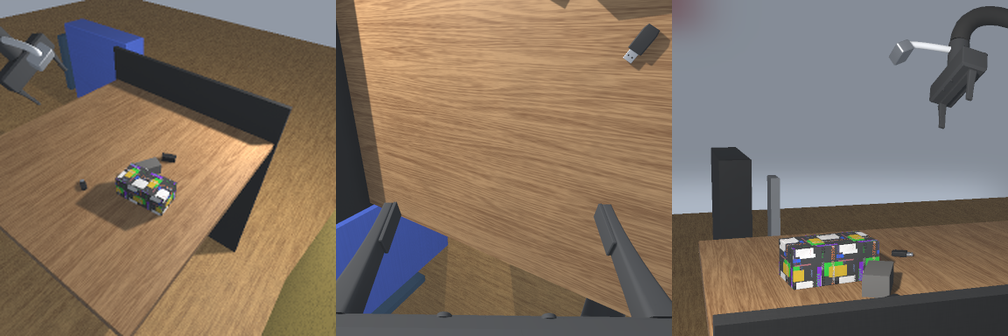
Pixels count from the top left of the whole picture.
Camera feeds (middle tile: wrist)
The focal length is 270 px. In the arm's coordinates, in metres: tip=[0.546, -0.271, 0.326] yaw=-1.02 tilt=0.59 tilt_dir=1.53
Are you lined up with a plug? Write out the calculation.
Plug: at (641, 42)
Spot straight below the gripper: (597, 114)
Gap right in the image ≈ 0.038 m
Gap up in the image ≈ 0.091 m
Image right, in the arm's axes = (cos(yaw), sin(yaw)) = (cos(-1.02), sin(-1.02)) = (0.523, -0.852)
Image up, in the arm's axes = (-sin(yaw), cos(yaw)) = (0.852, 0.523)
Move = gap right · image right + gap up · image up = 0.038 · (0.523, -0.852) + 0.091 · (0.852, 0.523) = (0.097, 0.015) m
Goal = tip + move = (0.546, -0.271) + (0.097, 0.015) = (0.643, -0.256) m
Distance to move = √(0.097² + 0.015²) = 0.098 m
Lined up (within 0.02 m)? 0.098 ≥ 0.02, so no
